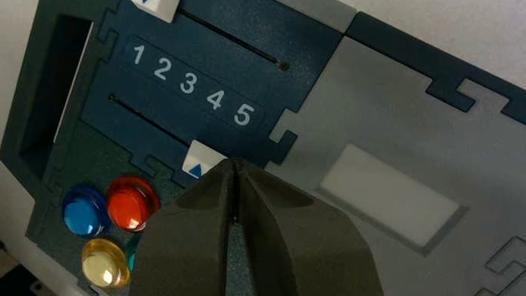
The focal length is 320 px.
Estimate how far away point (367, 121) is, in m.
0.132
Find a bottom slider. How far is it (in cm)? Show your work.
Location: (203, 160)
Endpoints: (194, 177), (210, 148)
Size in pixels = √((210 - 194)² + (177 - 148)²) = 33 px
Physical size ≈ 1.5 cm
Distance = focal length · physical size / size in pixels = 320 · 1.5 / 33 = 14.5 cm
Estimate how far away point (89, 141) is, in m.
0.179
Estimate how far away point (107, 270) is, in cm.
18.4
